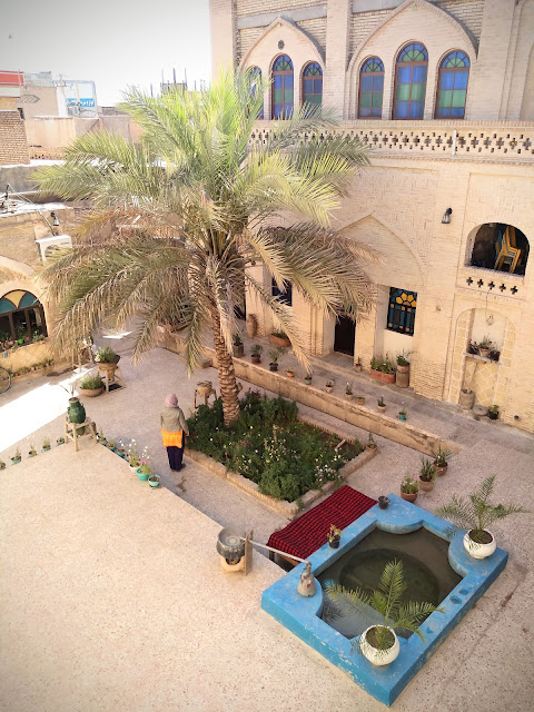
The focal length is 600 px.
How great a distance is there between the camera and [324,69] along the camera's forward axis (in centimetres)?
1209

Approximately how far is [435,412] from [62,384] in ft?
25.1

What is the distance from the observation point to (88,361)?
13680 millimetres

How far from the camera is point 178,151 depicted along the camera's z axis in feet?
27.8

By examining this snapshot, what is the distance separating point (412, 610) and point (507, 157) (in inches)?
269

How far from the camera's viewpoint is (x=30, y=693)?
18.6ft

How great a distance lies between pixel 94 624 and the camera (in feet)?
21.1

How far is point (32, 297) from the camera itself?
499 inches

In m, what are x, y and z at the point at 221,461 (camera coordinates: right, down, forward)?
(-0.73, 1.70, 9.70)

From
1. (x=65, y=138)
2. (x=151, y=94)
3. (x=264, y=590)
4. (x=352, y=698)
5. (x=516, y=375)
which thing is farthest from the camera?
(x=65, y=138)

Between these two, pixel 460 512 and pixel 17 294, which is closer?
pixel 460 512

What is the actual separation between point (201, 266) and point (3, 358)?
5653 millimetres

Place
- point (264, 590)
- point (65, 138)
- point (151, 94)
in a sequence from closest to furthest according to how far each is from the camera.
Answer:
point (264, 590) → point (151, 94) → point (65, 138)

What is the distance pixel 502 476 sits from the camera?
8.97 m

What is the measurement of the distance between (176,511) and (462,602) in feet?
12.6

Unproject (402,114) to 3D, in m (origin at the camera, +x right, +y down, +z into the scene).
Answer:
(2.55, -4.56, 11.29)

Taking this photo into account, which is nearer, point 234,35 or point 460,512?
point 460,512

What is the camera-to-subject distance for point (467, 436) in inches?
395

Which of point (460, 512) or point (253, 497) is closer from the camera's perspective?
point (460, 512)

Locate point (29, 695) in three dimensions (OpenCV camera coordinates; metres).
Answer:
(-2.25, 3.21, 5.66)

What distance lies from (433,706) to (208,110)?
7.55 metres

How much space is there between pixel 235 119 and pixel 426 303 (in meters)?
4.82

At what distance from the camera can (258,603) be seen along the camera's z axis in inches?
262
